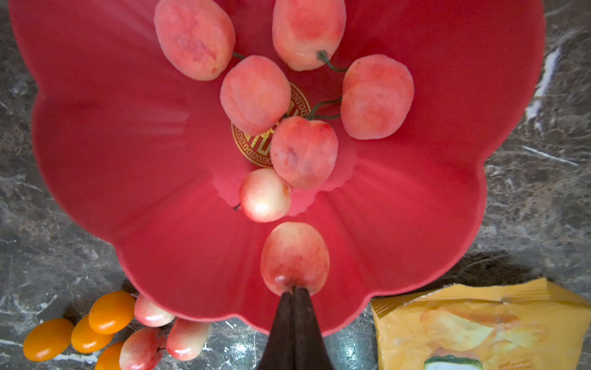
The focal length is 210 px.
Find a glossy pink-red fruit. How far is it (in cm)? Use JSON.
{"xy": [294, 256], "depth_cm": 9.4}
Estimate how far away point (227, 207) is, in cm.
16.8
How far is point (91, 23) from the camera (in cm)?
11.3
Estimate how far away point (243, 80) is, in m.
0.11
